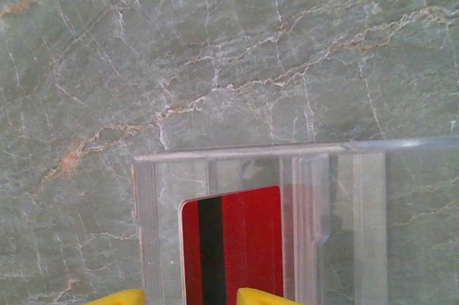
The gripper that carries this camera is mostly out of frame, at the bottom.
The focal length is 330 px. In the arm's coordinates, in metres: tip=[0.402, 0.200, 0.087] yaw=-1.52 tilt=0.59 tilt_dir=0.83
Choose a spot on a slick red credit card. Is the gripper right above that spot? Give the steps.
Slick red credit card: pixel (254, 233)
Spot straight below the gripper: (194, 300)
Offset right in the picture: about 0.011 m
Offset up in the picture: about 0.015 m
Picture right, in the arm's axes = (cos(yaw), sin(yaw)) = (cos(-1.52), sin(-1.52)) = (0.051, -0.999)
Picture up, in the arm's axes = (-sin(yaw), cos(yaw)) = (0.999, 0.051)
Move = offset right * picture right + offset up * picture up = 0.011 * (0.051, -0.999) + 0.015 * (0.999, 0.051) = (0.016, -0.010) m
Target = tip + move = (0.402, 0.200) + (0.016, -0.010) = (0.418, 0.190) m
Length of the move = sqrt(0.016^2 + (-0.010)^2) = 0.019 m
Lined up (within 0.02 m)? 0.019 < 0.02, so yes
